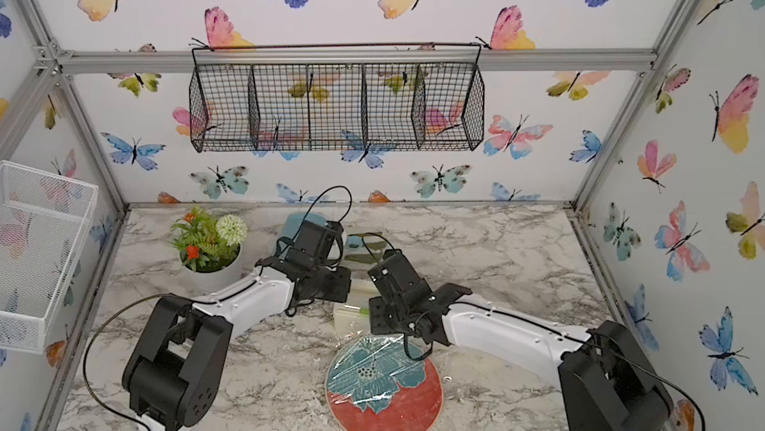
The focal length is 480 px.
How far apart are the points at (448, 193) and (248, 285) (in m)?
0.76
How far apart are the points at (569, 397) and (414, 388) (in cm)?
43.8
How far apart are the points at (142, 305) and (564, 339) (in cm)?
84.3
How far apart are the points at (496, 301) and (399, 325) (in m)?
0.39
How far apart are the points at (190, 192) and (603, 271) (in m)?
1.04
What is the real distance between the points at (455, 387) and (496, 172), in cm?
54.6
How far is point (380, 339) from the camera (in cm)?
96.3
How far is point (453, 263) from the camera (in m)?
1.12
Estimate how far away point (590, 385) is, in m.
0.47
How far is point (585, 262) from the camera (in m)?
1.13
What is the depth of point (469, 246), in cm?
115.3
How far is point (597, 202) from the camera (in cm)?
121.0
